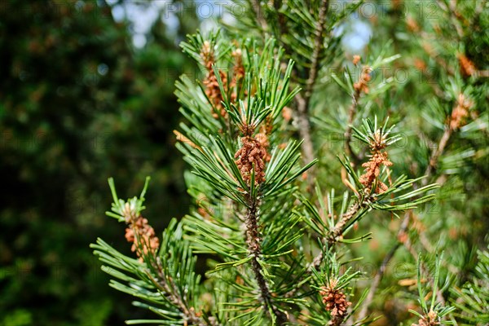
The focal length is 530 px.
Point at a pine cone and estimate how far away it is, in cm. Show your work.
Pixel: (335, 301)
Opposite edges: (324, 286), (344, 314)
Size in pixels = sqrt((344 - 324)**2 + (314 - 286)**2) = 34 px
True size ~ 2.9 cm
Distance = focal length * true size / size in pixels = 530 * 2.9 / 34 = 45.2 cm
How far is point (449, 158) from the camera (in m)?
0.60
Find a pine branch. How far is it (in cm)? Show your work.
Pixel: (404, 222)
Opposite edges: (360, 319), (450, 128)
Size in pixels = sqrt((450 - 360)**2 + (319 - 128)**2) = 211 px
True size ~ 24.2 cm
Distance = focal length * true size / size in pixels = 530 * 24.2 / 211 = 60.8 cm
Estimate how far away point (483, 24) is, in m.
0.64
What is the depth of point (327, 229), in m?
0.46
